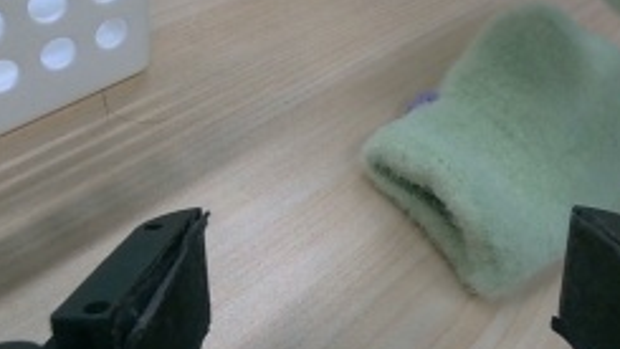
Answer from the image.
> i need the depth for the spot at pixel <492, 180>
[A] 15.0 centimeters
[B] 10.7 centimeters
A
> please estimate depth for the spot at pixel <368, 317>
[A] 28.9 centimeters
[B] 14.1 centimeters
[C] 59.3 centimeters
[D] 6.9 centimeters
B
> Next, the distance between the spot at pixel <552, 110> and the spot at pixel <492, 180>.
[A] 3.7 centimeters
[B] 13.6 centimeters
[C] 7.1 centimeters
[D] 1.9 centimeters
A
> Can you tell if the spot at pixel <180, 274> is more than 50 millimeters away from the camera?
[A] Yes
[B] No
A
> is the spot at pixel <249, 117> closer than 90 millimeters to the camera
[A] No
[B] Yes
A
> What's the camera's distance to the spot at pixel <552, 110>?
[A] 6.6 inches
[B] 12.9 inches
A
